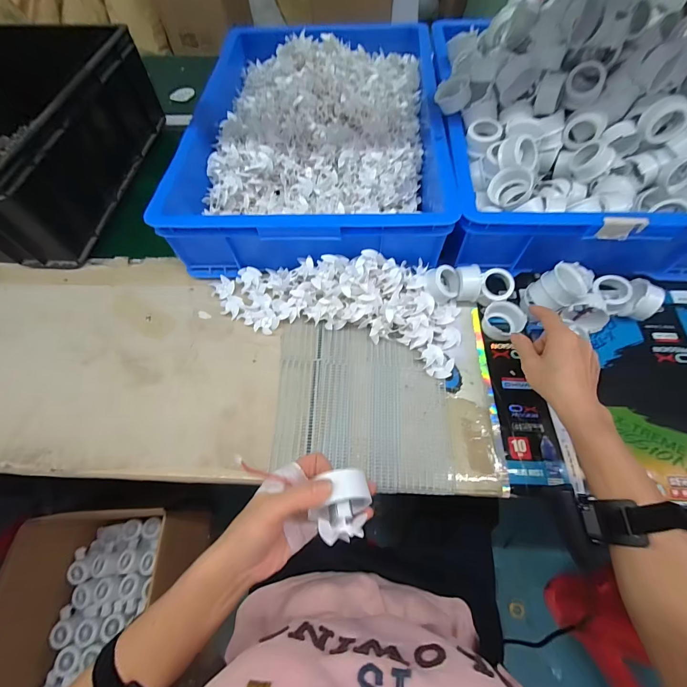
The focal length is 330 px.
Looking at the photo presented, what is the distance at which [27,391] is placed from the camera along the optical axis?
45.2 centimetres

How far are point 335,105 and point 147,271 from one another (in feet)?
1.48

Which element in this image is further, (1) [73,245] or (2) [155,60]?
(2) [155,60]

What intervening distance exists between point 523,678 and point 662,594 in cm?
91.6

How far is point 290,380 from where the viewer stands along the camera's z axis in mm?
452

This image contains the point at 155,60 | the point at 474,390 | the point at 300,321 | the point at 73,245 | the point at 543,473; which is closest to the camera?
the point at 543,473

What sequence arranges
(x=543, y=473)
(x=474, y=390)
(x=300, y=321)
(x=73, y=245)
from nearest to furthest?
1. (x=543, y=473)
2. (x=474, y=390)
3. (x=300, y=321)
4. (x=73, y=245)

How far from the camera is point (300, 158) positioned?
59.5 centimetres

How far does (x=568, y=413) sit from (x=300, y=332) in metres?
0.34

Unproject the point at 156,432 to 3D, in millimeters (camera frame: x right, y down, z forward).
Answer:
(-239, 114, 422)

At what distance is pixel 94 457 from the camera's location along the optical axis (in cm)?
40.6

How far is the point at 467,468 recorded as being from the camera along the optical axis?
0.39m

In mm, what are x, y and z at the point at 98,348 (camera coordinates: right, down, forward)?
(-357, 7, 482)

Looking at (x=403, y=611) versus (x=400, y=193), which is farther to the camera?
(x=400, y=193)

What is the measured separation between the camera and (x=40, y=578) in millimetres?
761

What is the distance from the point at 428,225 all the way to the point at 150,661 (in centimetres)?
51.0

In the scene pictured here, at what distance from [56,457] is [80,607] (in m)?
0.74

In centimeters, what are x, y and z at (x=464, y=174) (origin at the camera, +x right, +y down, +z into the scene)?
(16.8, -23.5, 45.9)

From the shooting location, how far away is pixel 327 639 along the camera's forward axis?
0.24m

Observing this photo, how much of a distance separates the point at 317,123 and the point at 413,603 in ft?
2.53

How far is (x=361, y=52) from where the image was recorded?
2.146 ft

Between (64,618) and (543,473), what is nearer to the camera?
(543,473)

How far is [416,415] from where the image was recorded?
0.42 metres
